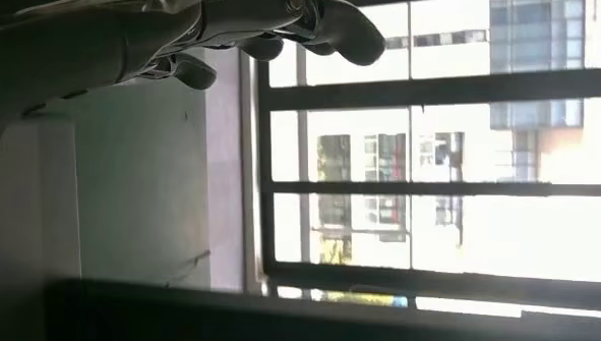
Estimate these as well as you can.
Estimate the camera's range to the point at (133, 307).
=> 341 millimetres
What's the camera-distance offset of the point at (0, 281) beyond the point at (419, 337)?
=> 43 millimetres
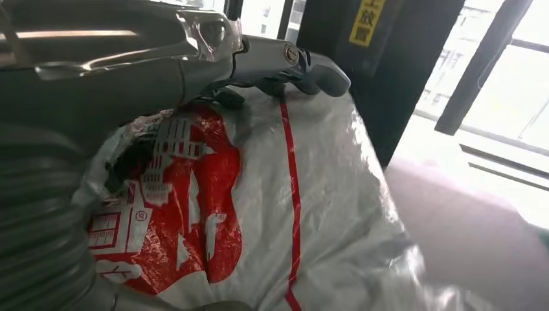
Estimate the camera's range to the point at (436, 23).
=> 262 millimetres
